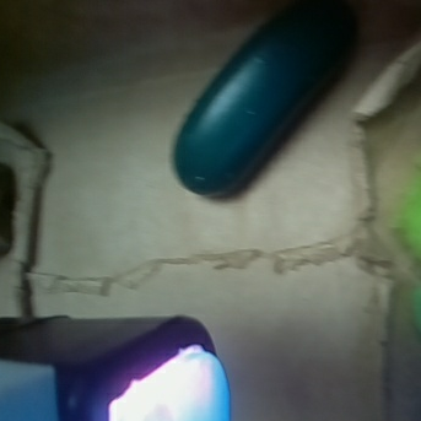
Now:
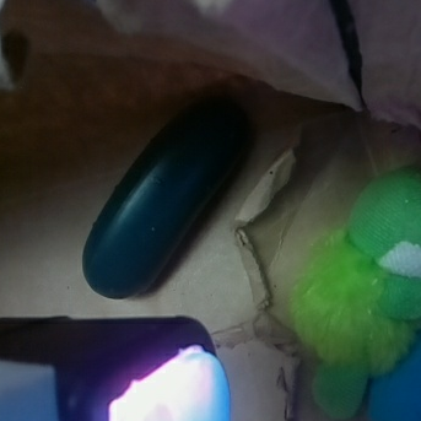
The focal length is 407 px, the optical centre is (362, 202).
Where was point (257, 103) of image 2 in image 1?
[366, 11]
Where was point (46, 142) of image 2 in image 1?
[140, 30]
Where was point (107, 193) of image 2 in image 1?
[201, 89]
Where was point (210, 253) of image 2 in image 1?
[306, 162]
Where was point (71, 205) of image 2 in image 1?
[161, 99]
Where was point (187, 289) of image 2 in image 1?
[279, 197]
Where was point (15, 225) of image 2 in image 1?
[97, 114]
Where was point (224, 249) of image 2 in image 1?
[321, 160]
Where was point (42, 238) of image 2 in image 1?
[126, 131]
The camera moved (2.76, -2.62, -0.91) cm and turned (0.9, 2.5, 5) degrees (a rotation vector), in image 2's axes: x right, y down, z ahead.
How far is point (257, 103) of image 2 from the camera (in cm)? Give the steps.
Match in image 1: (366, 11)
Lens distortion: small
Without the rotation = (366, 11) rotated by (-0.9, -2.5, -5) degrees = (332, 20)
Disparity in y = 20 - 103 = -83 px
Pixels from centre = 20 - 202 = -182 px
Depth = (focal length * move down - pixels from centre * move ahead) / disparity = (407 * (-2.62) - (-182) * (-0.91)) / (-83) = (-1066.34 - 165.62) / (-83) = -1231.96 / (-83) = 14.8 cm
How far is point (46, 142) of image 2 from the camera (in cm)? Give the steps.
Match in image 1: (140, 30)
Lens distortion: too large to triangulate
Depth by eye ~ 13.1 cm
